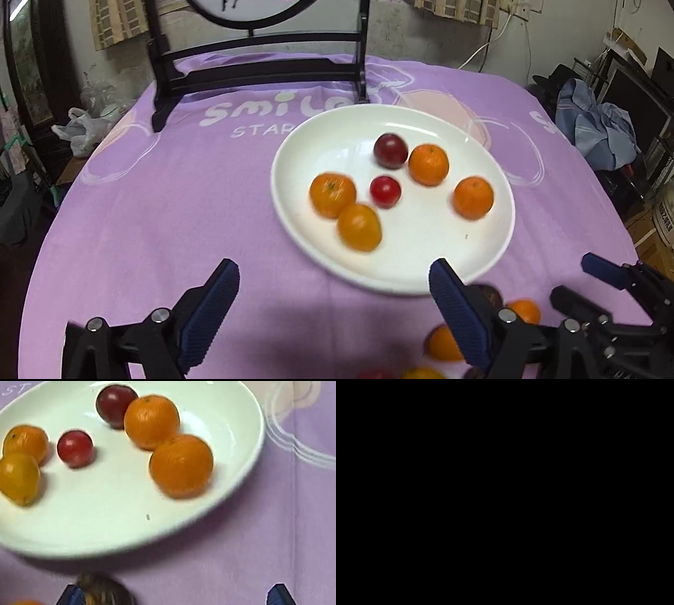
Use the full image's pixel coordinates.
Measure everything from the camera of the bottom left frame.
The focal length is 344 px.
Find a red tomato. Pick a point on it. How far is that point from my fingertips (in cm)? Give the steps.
Where the fingertips would meet: at (180, 597), depth ≈ 12.9 cm
Red tomato: at (76, 448), depth ≈ 26.1 cm
Forward = object depth - fingertip depth = 26.1 - 12.9 = 13.2 cm
Right of the fingertips ≈ -8.2 cm
Down from the fingertips ≈ -7.9 cm
Straight-line distance = √(forward² + right² + down²) = √(13.2² + (-8.2)² + (-7.9)²) = 17.4 cm
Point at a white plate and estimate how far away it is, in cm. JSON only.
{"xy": [220, 401], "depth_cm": 29.4}
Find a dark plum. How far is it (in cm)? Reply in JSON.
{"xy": [115, 404], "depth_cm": 28.3}
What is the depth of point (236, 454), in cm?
24.8
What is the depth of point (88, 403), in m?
0.335
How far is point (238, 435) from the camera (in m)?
0.262
